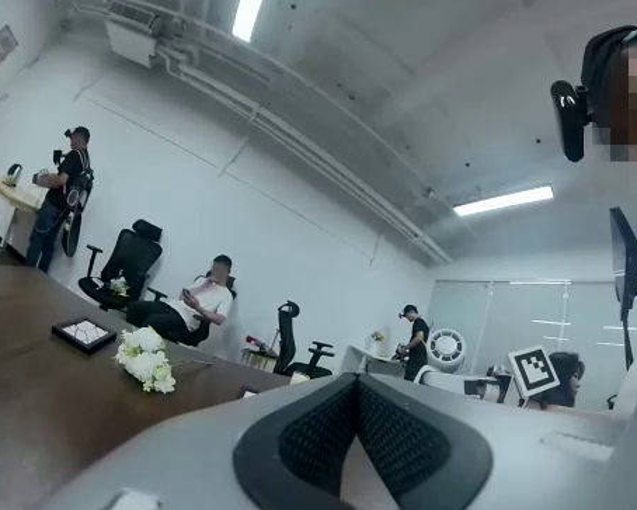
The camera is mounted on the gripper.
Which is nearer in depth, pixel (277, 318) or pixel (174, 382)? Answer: Pixel (174, 382) sits closer.
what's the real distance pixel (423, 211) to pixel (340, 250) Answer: I'd say 182 centimetres.
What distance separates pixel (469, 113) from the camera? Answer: Close to 195 centimetres.
